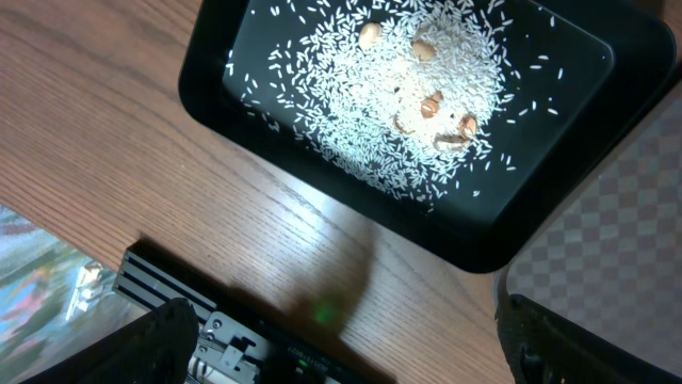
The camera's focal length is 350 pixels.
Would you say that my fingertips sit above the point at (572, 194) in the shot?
no
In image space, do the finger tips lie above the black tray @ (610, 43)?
no
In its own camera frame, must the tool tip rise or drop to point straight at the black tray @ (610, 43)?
up
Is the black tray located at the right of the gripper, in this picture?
yes
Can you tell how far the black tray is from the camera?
about 22.1 centimeters
